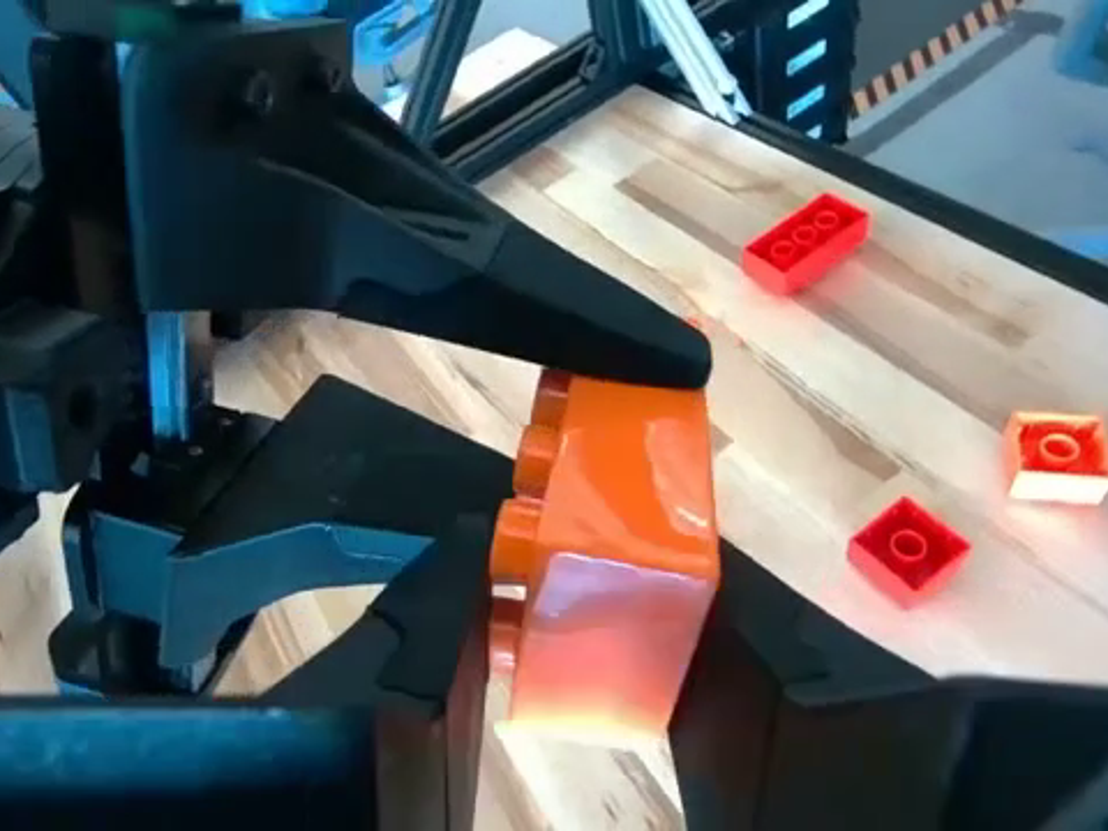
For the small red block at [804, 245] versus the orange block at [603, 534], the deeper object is the small red block.
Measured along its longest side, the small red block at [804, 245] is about seventy-two millimetres.
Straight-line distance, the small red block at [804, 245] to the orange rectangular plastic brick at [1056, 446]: one hundred sixty-six millimetres.
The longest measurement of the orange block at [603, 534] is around forty-nine millimetres.
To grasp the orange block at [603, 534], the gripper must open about twenty-four millimetres.
